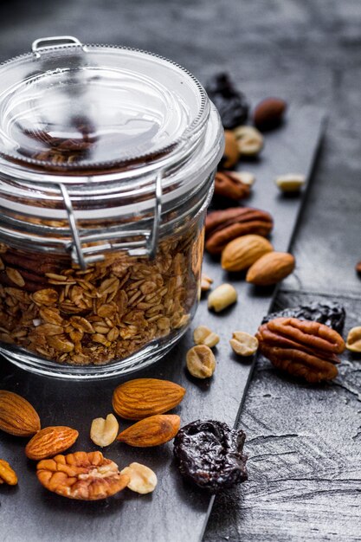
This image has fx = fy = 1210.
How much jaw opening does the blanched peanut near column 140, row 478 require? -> 9 mm
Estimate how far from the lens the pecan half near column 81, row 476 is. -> 381 mm
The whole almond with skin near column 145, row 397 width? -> 13 mm
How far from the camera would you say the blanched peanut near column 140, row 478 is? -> 385 mm
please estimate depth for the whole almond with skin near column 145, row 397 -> 408 mm
